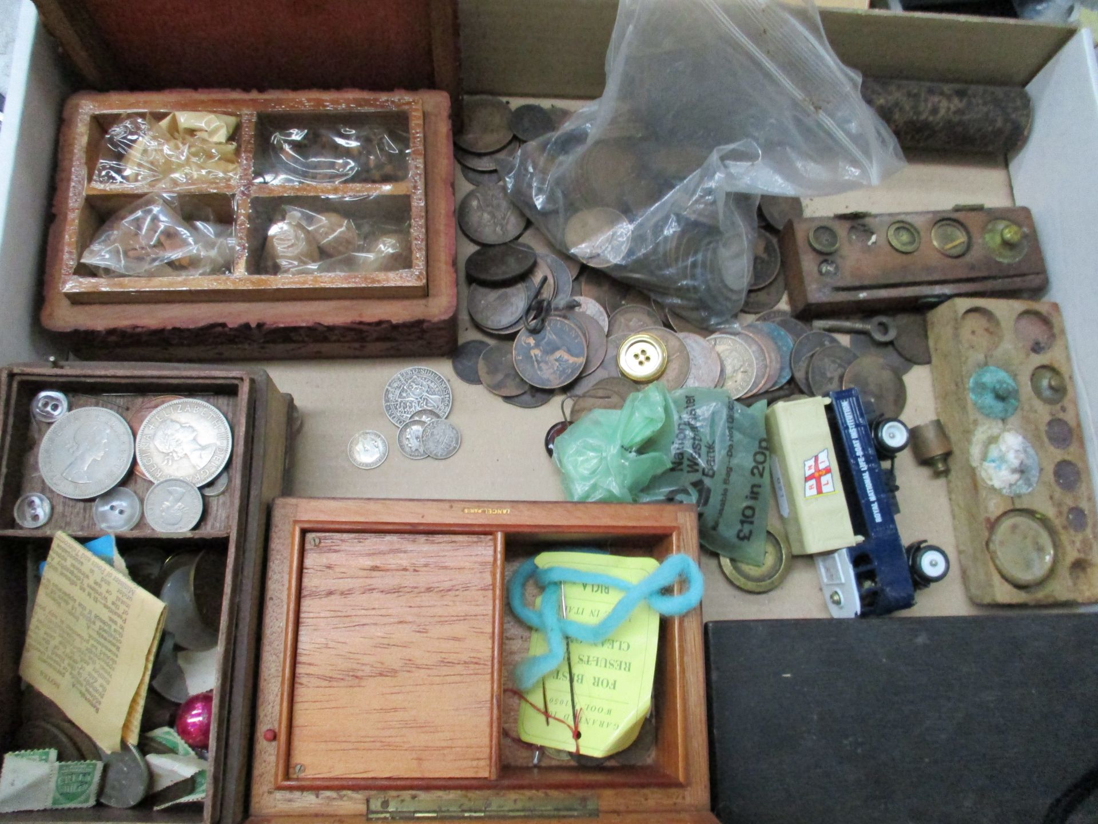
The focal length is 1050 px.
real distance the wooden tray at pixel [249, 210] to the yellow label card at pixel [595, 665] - 9 inches
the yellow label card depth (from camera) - 15 inches
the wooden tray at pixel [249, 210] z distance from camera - 17 inches
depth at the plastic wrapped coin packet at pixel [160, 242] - 17 inches
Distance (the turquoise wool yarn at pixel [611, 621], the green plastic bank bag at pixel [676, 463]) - 3 inches
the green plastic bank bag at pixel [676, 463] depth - 17 inches
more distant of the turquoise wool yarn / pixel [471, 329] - pixel [471, 329]
